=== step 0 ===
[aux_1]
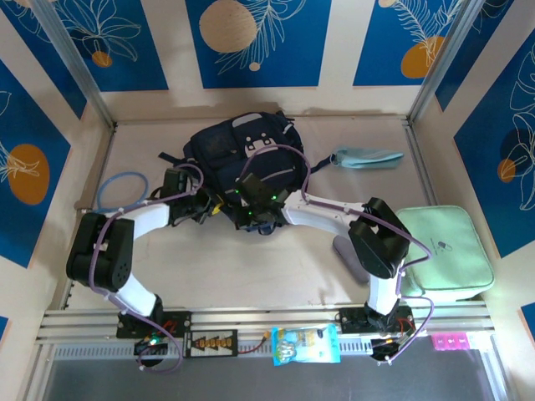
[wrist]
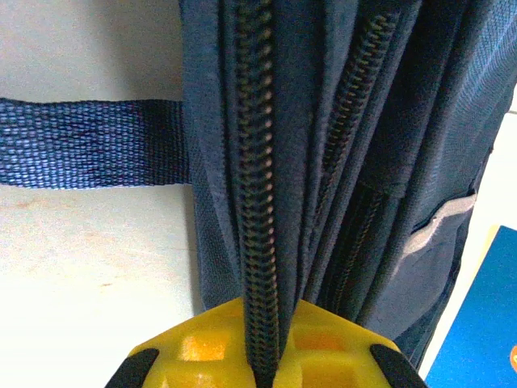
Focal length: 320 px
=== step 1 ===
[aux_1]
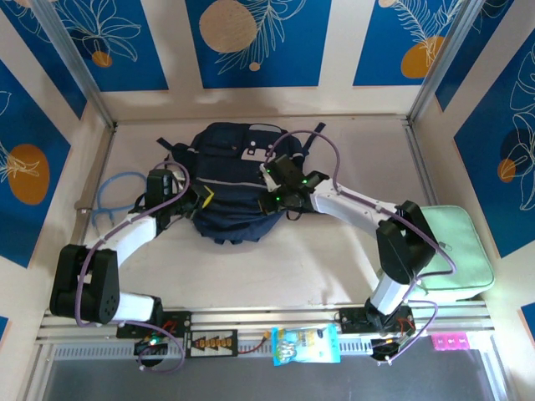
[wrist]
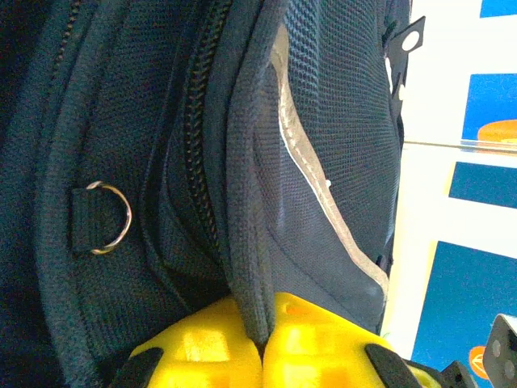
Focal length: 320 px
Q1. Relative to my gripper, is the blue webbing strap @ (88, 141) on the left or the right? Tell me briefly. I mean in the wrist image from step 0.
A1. Left, I think.

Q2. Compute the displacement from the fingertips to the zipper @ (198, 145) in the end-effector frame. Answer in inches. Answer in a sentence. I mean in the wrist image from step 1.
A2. The zipper @ (198, 145) is 0.6 in to the left, 2.0 in up and 0.1 in back.

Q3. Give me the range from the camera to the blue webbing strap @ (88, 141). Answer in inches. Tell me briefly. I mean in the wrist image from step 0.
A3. About 3.3 in from the camera.

